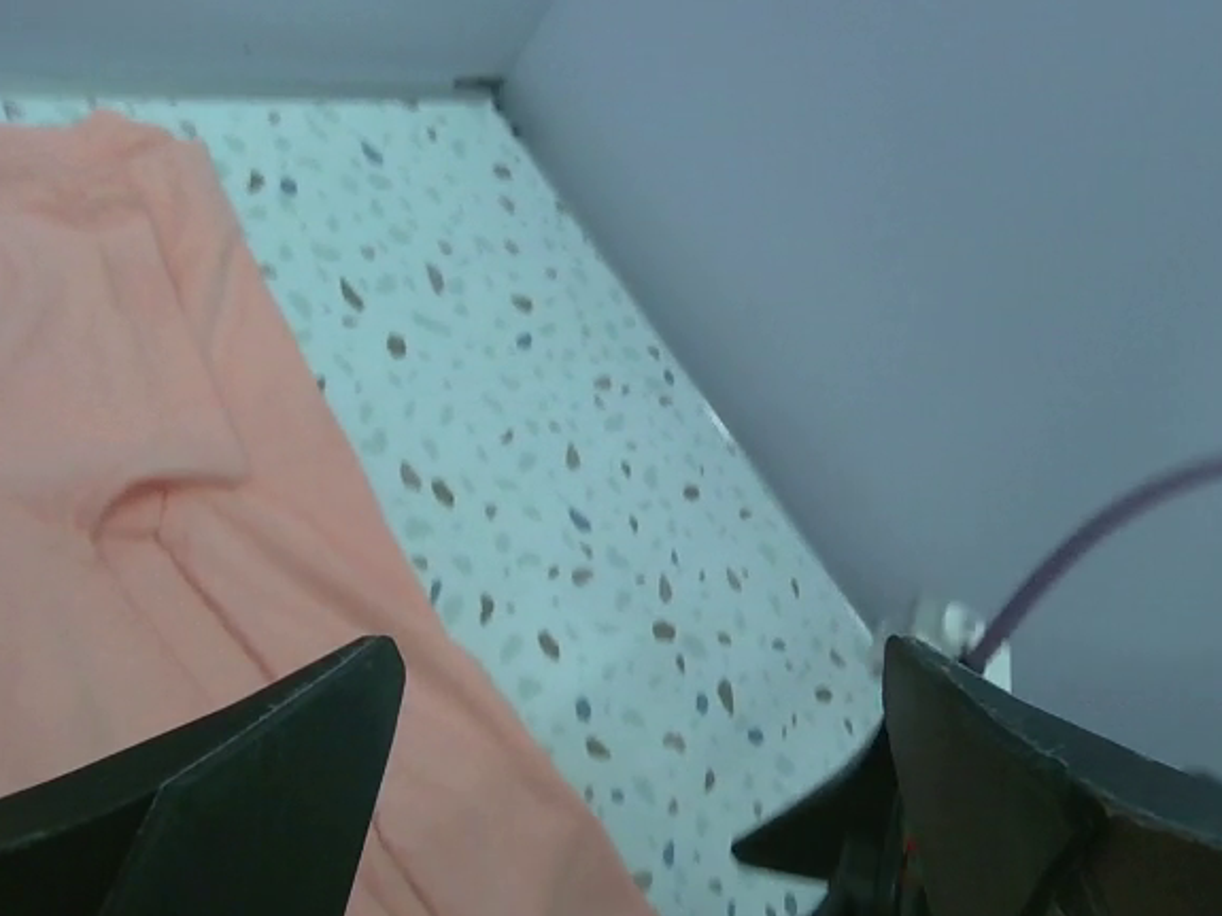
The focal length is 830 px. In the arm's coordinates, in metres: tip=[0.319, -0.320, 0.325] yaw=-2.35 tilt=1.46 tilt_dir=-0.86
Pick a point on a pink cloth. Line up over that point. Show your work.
Pink cloth: at (190, 540)
Spot straight below the gripper: (227, 898)
Offset right in the picture ≈ -0.064 m
Offset up in the picture ≈ 0.160 m
Picture right, in the arm's axes = (cos(yaw), sin(yaw)) = (cos(-2.35), sin(-2.35)) = (-0.703, -0.711)
Picture up, in the arm's axes = (-sin(yaw), cos(yaw)) = (0.711, -0.703)
Move = offset right × picture right + offset up × picture up = -0.064 × (-0.703, -0.711) + 0.160 × (0.711, -0.703) = (0.159, -0.067) m
New position = tip + move = (0.319, -0.320) + (0.159, -0.067) = (0.478, -0.387) m
Distance to move = √(0.159² + (-0.067)²) = 0.173 m
Lined up to begin with (within 0.02 m)? 0.173 ≥ 0.02, so no
